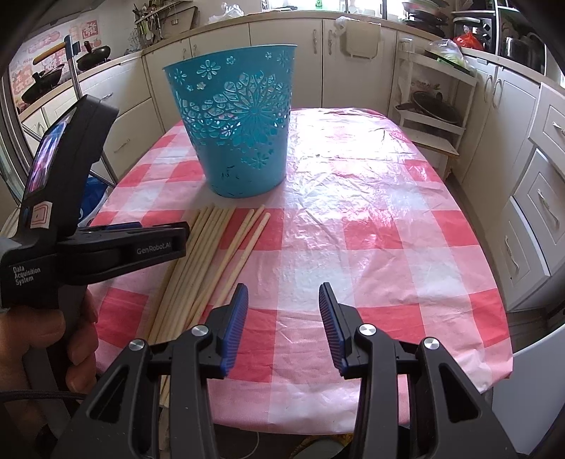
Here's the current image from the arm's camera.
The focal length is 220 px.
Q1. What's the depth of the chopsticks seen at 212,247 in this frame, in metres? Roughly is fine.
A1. approximately 0.20 metres

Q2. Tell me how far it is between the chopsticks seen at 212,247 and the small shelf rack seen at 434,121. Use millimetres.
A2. approximately 1058 millimetres

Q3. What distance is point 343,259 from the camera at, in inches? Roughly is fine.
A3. approximately 7 inches

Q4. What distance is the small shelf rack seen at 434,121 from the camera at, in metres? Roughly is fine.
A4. approximately 0.71 metres

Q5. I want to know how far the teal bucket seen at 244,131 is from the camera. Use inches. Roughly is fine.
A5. approximately 7 inches

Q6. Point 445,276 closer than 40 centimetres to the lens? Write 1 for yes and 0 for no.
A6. 1

